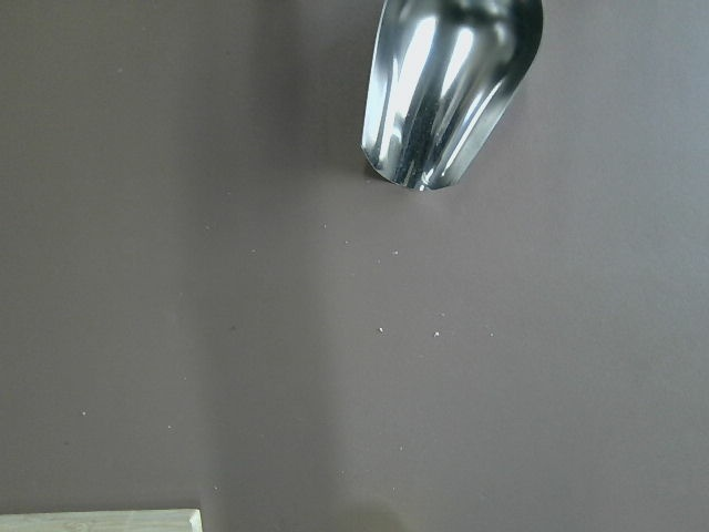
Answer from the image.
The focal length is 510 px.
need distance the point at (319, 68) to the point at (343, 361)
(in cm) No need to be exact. 21
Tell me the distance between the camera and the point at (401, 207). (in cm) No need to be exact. 36
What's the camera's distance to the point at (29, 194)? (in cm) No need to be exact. 37
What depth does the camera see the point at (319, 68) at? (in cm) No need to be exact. 35
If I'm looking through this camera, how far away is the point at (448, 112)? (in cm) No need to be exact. 33
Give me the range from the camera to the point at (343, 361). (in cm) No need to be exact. 37
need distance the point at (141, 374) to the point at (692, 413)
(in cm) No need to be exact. 39
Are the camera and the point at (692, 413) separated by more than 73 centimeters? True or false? False.
